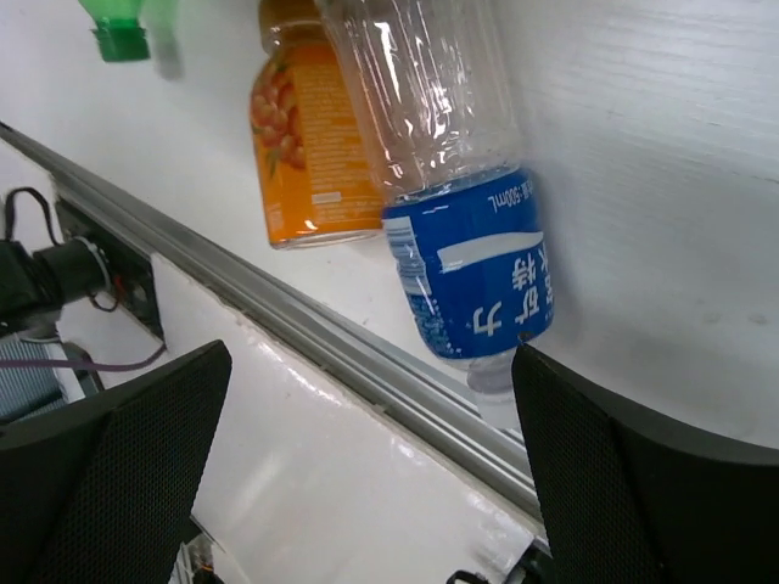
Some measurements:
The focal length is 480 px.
The blue label: how wide? [inches] Answer in JSON.
=> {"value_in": 2.4}
Judging from the image, how far is the orange bottle near x=320, y=195 from the blue label near x=469, y=250? [inches] Answer in JSON.
=> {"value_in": 2.8}
Quick one: depth of the blue label? [inches] Answer in JSON.
=> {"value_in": 7.1}
Tell me how far into the scene the orange bottle sits, measured from the camera. [inches] Answer in JSON.
=> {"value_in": 8.1}
